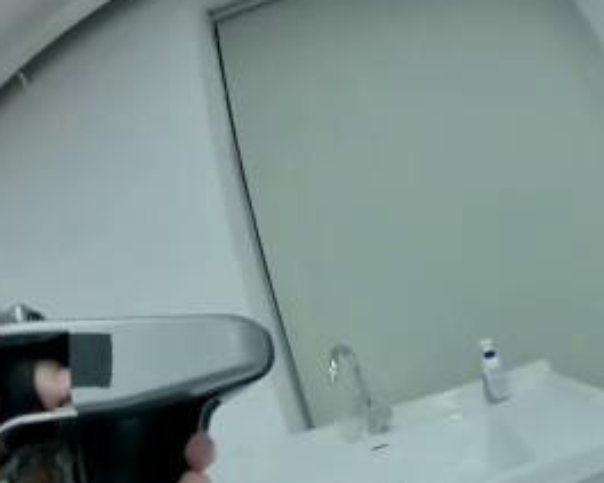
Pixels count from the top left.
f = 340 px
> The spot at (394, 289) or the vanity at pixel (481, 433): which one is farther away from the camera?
the spot at (394, 289)
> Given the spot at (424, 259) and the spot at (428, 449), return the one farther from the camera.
the spot at (424, 259)
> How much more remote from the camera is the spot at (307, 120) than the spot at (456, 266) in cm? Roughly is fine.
25 centimeters
